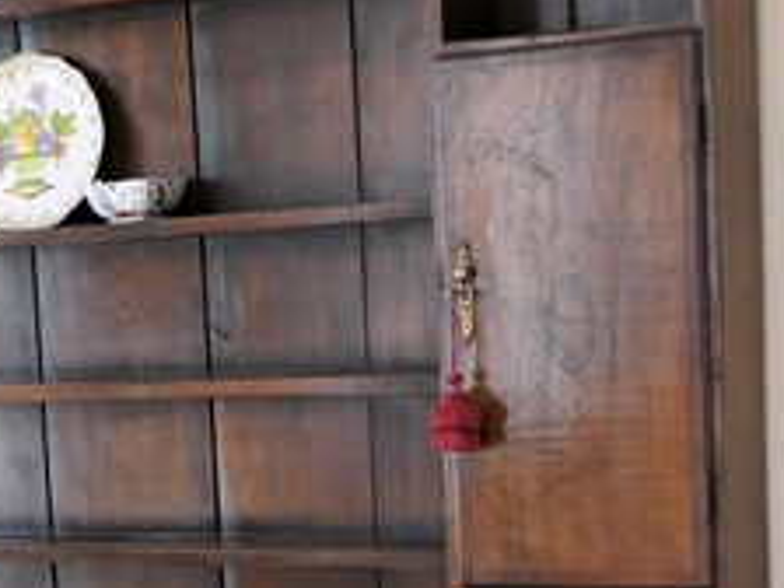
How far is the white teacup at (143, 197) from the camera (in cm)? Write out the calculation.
Opposite edges: (85, 202), (183, 198)
Physical size ~ 11.9 cm
Size in pixels = sqrt((183 - 85)**2 + (202 - 198)**2) = 98 px
Focal length ~ 2330 px
Distance from the camera = focal length * physical size / size in pixels = 2330 * 11.9 / 98 = 282.9 cm
